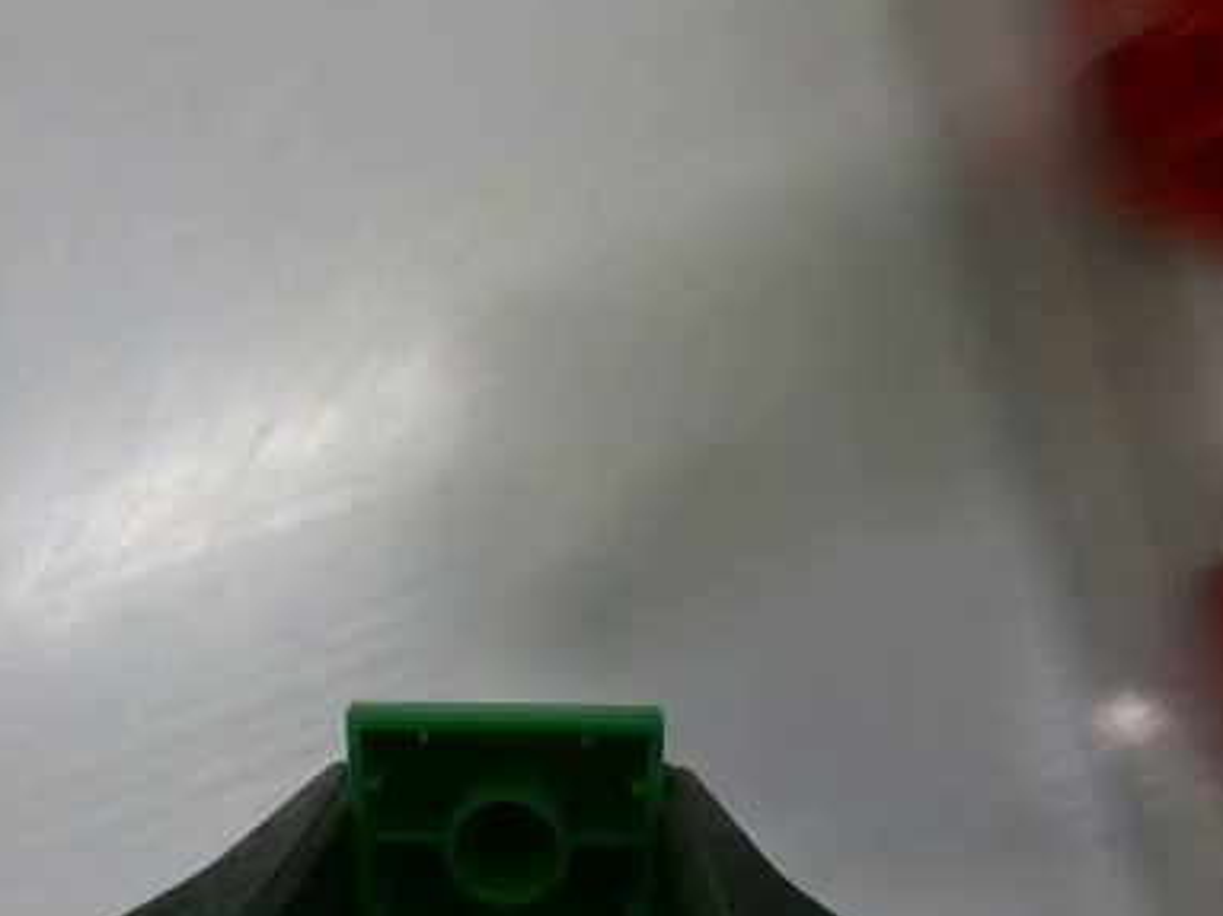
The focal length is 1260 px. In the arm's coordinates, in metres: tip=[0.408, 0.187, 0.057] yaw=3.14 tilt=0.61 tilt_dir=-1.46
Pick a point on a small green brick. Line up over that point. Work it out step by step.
Small green brick: at (506, 821)
Where the gripper would land: (509, 799)
Offset right in the picture ≈ 0.001 m
Offset up in the picture ≈ 0.004 m
Picture right, in the arm's axes = (cos(yaw), sin(yaw)) = (cos(3.14), sin(3.14)) = (-1.000, 0.002)
Picture up, in the arm's axes = (-sin(yaw), cos(yaw)) = (-0.002, -1.000)
Move = offset right · picture right + offset up · picture up = 0.001 · (-1.000, 0.002) + 0.004 · (-0.002, -1.000) = (-0.001, -0.004) m
Target = tip + move = (0.408, 0.187) + (-0.001, -0.004) = (0.407, 0.183) m
Distance to move = √((-0.001)² + (-0.004)²) = 0.004 m
Already lined up (within 0.02 m)? 0.004 < 0.02, so yes
